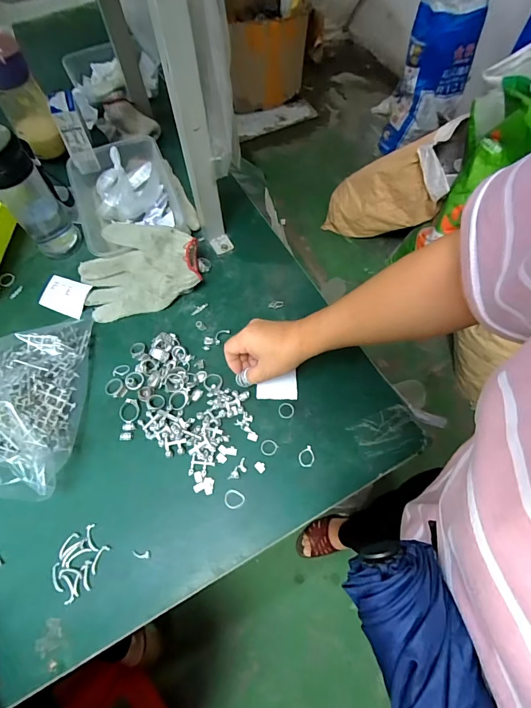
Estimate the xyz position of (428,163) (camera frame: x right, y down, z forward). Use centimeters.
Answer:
(45.3, -53.0, 104.5)

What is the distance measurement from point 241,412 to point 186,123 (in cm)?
35.2

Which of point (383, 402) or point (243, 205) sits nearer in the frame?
point (383, 402)

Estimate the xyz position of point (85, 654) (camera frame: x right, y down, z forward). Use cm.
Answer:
(-18.3, 30.6, 38.3)

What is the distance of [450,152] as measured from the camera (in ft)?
3.94

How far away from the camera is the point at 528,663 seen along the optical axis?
15.2cm

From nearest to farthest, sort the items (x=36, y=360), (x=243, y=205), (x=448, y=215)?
(x=36, y=360), (x=243, y=205), (x=448, y=215)

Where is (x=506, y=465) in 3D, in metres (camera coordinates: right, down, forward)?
(0.108, 0.050, 0.168)

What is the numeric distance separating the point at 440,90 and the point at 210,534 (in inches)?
63.56

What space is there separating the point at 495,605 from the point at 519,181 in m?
0.23

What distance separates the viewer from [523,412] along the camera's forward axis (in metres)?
0.17

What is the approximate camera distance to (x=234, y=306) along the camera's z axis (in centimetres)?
56.1

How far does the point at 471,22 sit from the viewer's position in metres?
1.15

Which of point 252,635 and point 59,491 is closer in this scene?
point 59,491

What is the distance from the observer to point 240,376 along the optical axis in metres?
0.49

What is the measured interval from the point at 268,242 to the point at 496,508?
20.18 inches

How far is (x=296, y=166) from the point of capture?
1.67m

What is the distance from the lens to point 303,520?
43.5 centimetres

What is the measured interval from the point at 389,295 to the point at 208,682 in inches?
41.33

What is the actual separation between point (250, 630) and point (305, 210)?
4.848 ft

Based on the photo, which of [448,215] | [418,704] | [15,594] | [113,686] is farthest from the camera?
[448,215]

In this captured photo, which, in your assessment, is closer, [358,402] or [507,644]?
[507,644]

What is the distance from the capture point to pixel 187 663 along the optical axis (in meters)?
0.90
